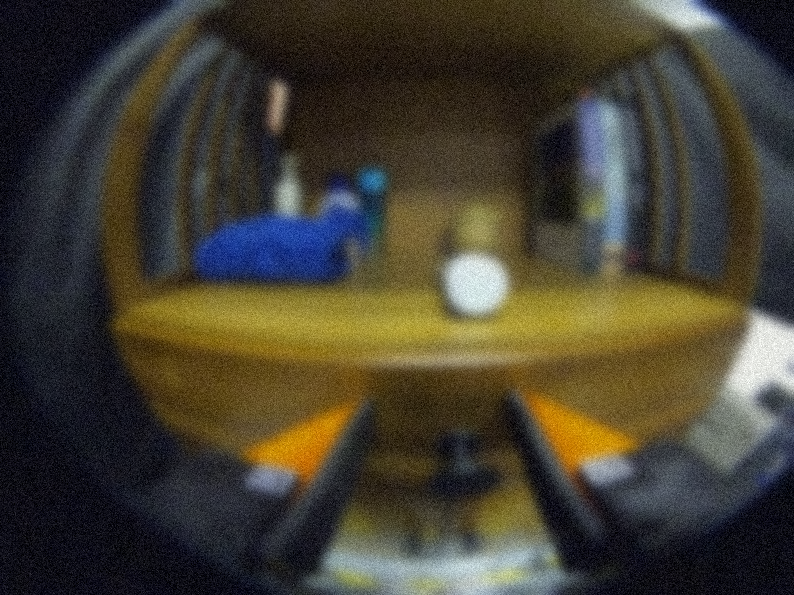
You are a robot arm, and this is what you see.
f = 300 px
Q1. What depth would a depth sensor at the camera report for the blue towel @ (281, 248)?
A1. Estimated at 10.7 in.

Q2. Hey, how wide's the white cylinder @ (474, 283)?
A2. 1.6 in wide.

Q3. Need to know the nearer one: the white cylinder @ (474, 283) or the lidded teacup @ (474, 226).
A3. The white cylinder, by the look of it.

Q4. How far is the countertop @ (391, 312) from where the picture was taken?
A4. Looks like 7.9 in.

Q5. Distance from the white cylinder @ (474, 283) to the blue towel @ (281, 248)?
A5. It's about 8.1 in.

